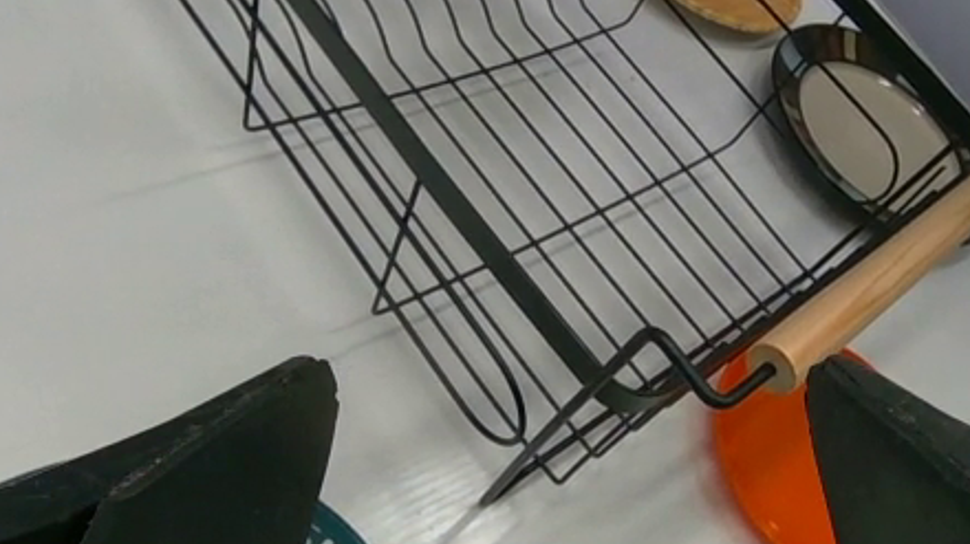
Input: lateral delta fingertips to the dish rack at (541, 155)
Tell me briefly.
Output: 0.032 m left, roughly.
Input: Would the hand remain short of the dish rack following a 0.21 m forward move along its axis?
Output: Yes.
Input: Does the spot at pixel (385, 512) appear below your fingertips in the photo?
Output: Yes.
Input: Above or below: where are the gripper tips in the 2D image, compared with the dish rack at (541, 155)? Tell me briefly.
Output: The gripper tips appear below the dish rack at (541, 155) in the 2D image.
